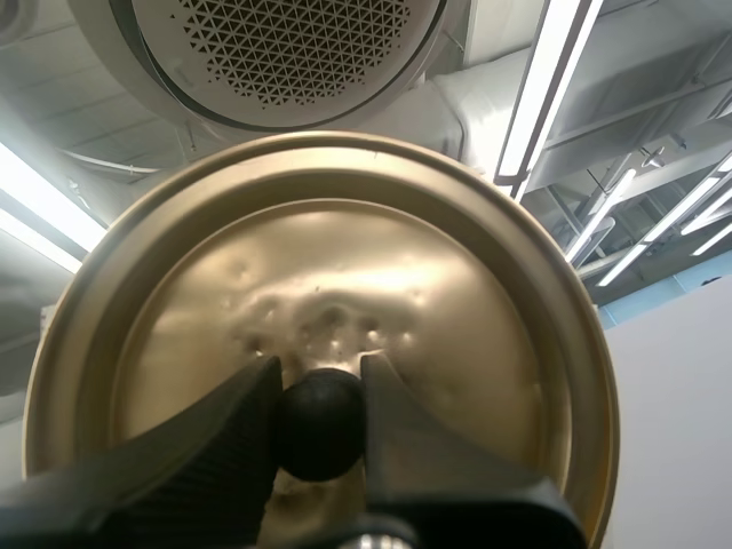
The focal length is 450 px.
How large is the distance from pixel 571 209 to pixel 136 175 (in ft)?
13.055

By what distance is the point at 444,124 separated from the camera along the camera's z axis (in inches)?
83.97

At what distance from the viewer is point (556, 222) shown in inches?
183.99

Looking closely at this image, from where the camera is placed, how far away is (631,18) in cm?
229.9

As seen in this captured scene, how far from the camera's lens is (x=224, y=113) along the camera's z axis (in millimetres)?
1300

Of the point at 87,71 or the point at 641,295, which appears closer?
the point at 87,71

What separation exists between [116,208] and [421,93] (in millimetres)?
1530

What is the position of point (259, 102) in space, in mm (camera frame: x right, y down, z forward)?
(-339, -505, 1307)

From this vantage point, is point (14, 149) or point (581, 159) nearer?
point (14, 149)

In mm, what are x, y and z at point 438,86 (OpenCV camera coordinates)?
(325, -942, 2234)

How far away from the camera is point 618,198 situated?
3680 mm

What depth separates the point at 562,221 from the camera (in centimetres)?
468.5

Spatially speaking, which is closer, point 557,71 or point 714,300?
point 714,300

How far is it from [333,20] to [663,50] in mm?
1931

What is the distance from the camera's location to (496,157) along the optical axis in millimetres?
2425

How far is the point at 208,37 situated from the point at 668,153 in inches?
137.14

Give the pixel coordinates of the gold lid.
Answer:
(319, 321)

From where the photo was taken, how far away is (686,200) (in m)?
4.101
